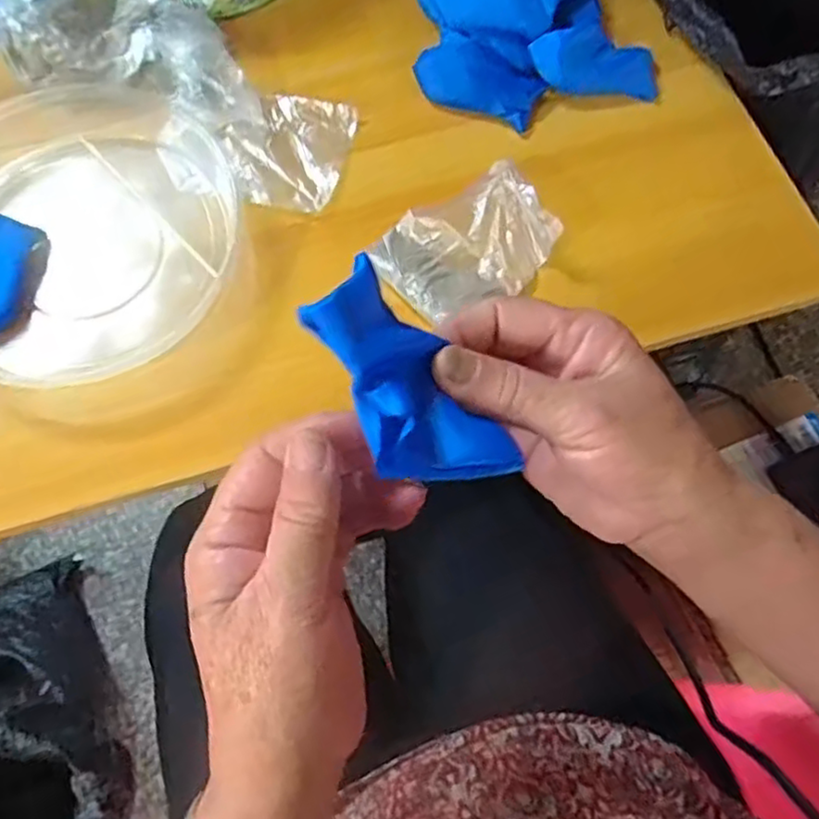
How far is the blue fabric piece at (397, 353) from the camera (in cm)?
24.2
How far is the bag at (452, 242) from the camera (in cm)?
47.4
